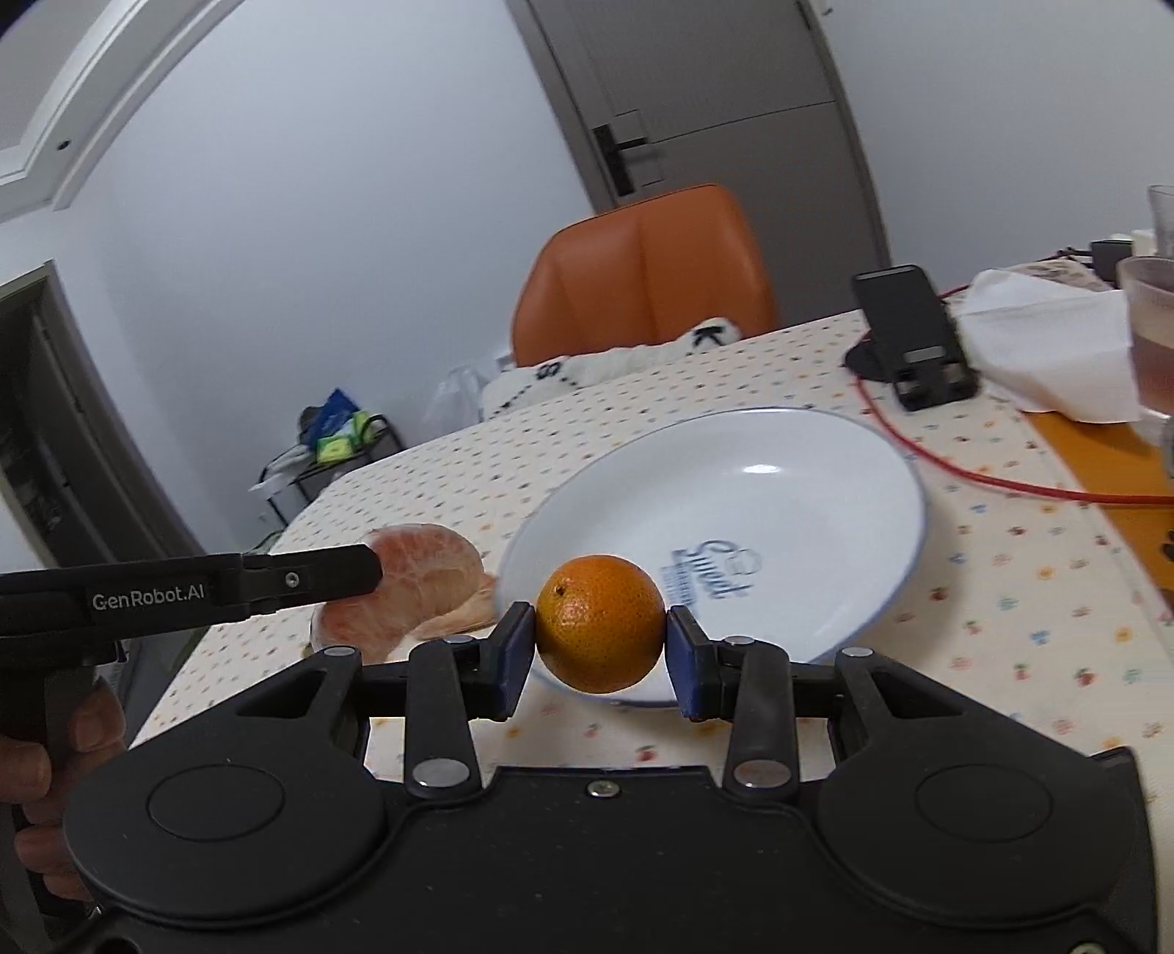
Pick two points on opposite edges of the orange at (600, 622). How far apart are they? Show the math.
True size ≈ 3.5 cm
Opposite edges: (600, 555), (600, 694)
Size in the image = 694 - 555 = 139 px
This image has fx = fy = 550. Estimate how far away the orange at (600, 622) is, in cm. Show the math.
Distance from the camera = focal length * true size / size in the image = 550 * 3.5 / 139 = 13.8 cm
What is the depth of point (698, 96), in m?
1.319
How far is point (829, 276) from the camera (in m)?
1.577
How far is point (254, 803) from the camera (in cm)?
4.3
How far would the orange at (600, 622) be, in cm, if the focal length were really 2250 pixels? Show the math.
Distance from the camera = focal length * true size / size in the image = 2250 * 3.5 / 139 = 56.7 cm
